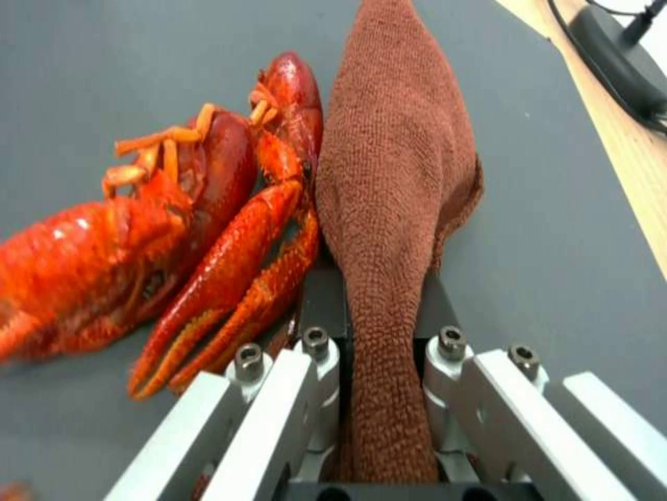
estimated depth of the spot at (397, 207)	0.106 m
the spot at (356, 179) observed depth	0.110 m
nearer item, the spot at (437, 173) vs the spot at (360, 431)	the spot at (360, 431)
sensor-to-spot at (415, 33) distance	0.136 m
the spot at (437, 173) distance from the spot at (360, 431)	0.071 m
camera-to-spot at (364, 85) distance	0.124 m
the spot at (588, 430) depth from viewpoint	0.066 m
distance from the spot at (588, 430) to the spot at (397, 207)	0.062 m
